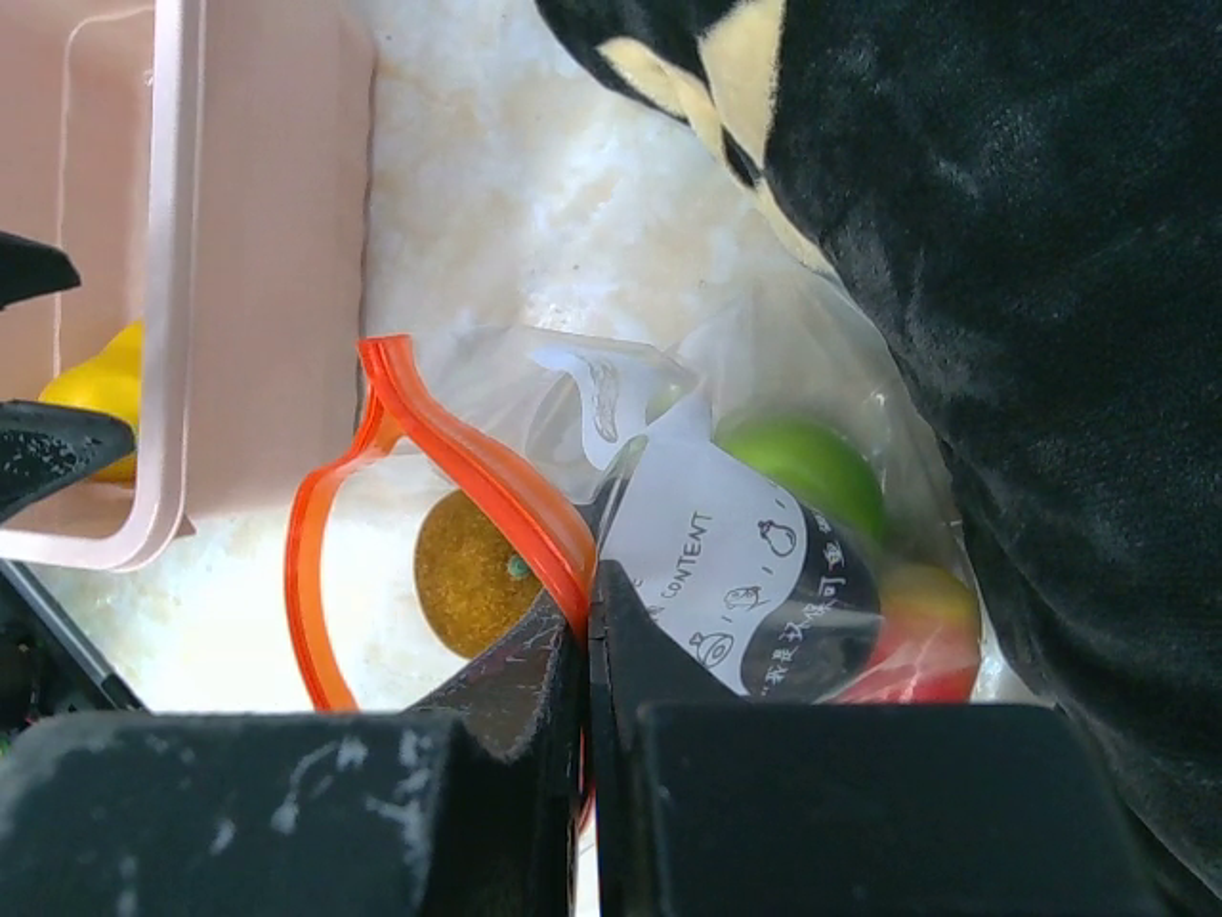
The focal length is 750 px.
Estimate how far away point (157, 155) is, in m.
0.256
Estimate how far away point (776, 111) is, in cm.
22.5
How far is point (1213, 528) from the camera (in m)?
0.151
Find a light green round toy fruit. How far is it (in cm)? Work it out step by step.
Position in the image: (804, 457)
Opposite edges: (745, 419), (883, 509)
Size in the image = √((883 - 745)² + (509 - 419)²) = 165 px
Actual size ≈ 6.7 cm
Depth = focal length · actual size / size in the image = 750 · 6.7 / 165 = 30.5 cm
